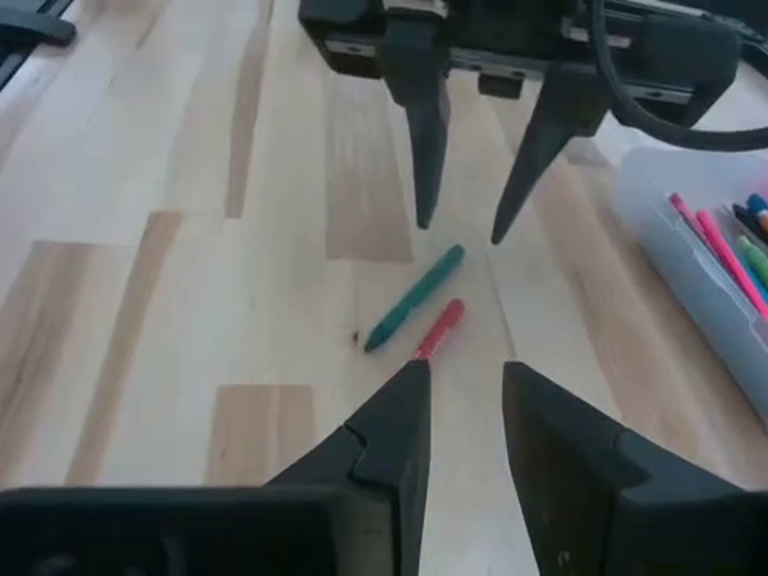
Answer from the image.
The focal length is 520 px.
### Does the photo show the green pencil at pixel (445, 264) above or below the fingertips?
The green pencil at pixel (445, 264) appears above the fingertips in the photo.

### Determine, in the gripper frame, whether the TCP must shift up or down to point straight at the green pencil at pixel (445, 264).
In the gripper's own frame, the vertical direction toward the green pencil at pixel (445, 264) is down.

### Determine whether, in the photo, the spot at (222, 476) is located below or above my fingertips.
In the photo, the spot at (222, 476) is below the fingertips.

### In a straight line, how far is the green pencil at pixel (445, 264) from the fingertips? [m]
About 0.172 metres from the green pencil at pixel (445, 264).

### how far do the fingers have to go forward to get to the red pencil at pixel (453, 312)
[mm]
That'd be 138 millimetres.

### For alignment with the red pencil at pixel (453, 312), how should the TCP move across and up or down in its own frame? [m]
To line the gripper up with the red pencil at pixel (453, 312) in its own frame, it should move 0.006 metres right and 0.043 metres down.

